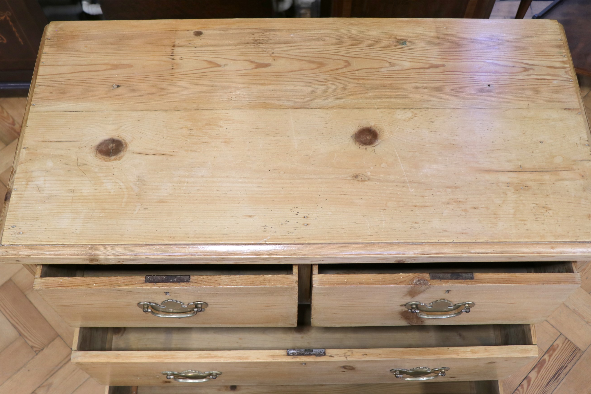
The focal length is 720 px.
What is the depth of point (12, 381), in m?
1.761
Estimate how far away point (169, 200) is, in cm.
123.3
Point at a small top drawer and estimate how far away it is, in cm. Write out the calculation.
Pixel: (439, 292)
Edges: (311, 296), (579, 284)
Size in the image = √((579 - 311)² + (296 - 284)²) = 268 px
Physical size ≈ 47.3 cm
Distance from the camera = focal length × physical size / size in the image = 720 × 47.3 / 268 = 127.1 cm
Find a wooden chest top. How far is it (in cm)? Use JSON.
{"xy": [307, 146], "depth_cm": 128.5}
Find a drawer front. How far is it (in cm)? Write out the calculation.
Pixel: (304, 365)
Edges: (78, 365), (537, 355)
Size in the image = √((537 - 78)² + (365 - 355)²) = 459 px
Physical size ≈ 87.9 cm
Distance from the camera = focal length × physical size / size in the image = 720 × 87.9 / 459 = 137.9 cm
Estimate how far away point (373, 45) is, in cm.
140.0
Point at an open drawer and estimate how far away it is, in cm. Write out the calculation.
Pixel: (304, 355)
Edges: (71, 359), (537, 352)
Size in the image = √((537 - 71)² + (359 - 352)²) = 466 px
Physical size ≈ 92.5 cm
Distance from the camera = focal length × physical size / size in the image = 720 × 92.5 / 466 = 142.9 cm
